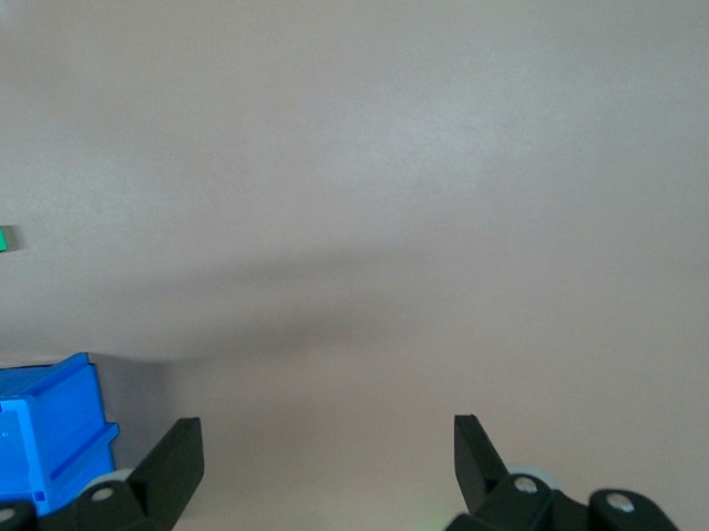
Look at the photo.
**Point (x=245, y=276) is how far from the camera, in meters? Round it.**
0.61 m from the camera.

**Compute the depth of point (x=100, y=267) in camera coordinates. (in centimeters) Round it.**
It's about 62 cm away.

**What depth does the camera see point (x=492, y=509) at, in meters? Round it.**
Looks like 0.10 m.

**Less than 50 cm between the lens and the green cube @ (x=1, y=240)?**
no

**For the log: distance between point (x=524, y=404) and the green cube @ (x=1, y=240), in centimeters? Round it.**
About 79 cm, straight-line.

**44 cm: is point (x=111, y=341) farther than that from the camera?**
yes

